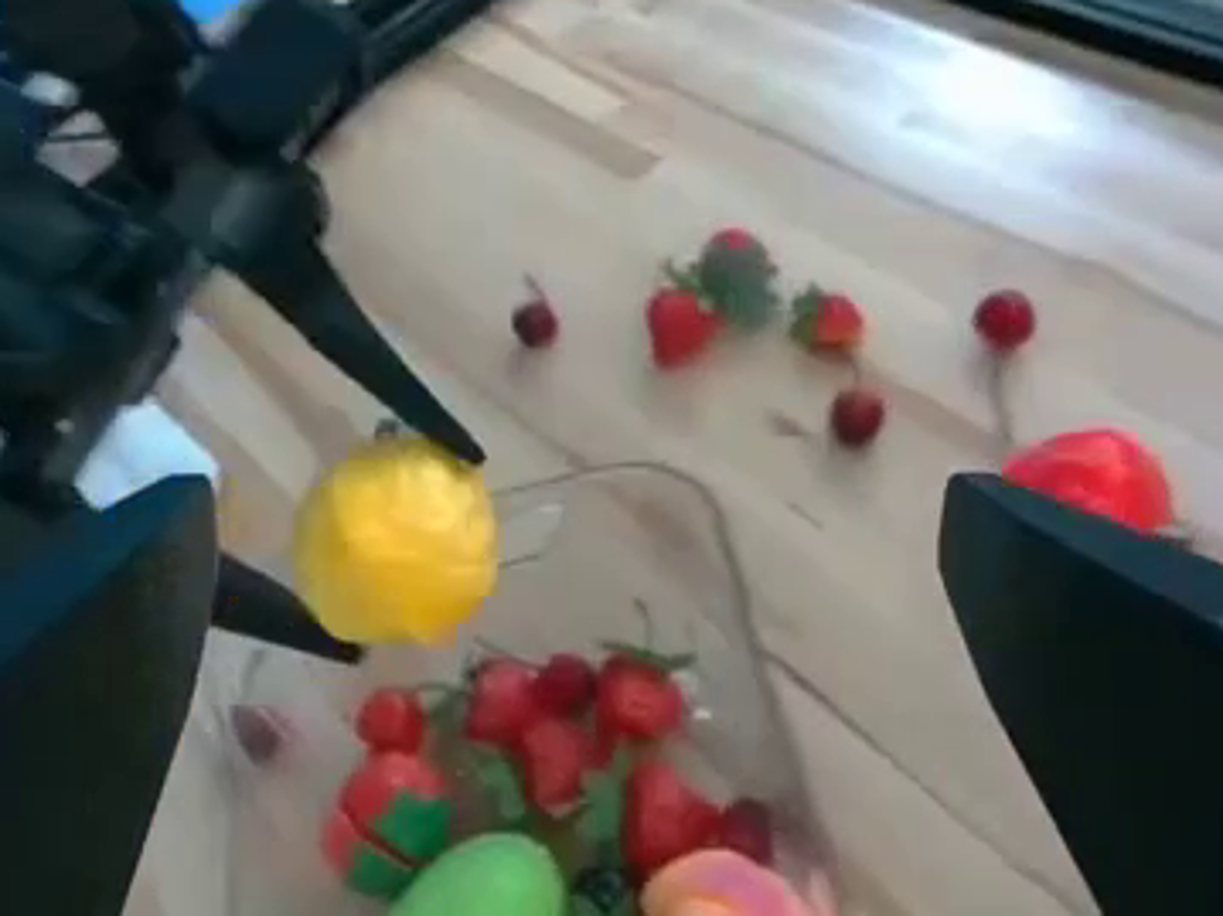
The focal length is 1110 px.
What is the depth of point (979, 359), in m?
0.47
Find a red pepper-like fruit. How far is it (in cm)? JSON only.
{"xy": [1091, 468], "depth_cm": 37.6}
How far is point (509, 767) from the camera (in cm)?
38.6
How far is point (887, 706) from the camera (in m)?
0.39
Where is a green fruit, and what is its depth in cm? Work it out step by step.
Location: (485, 897)
Edge pixels: (407, 892), (563, 892)
Span in the image = 563 − 407 = 156 px
Actual span ≈ 4.9 cm
Depth = focal length × actual span / span in the image = 1110 × 4.9 / 156 = 34.9 cm
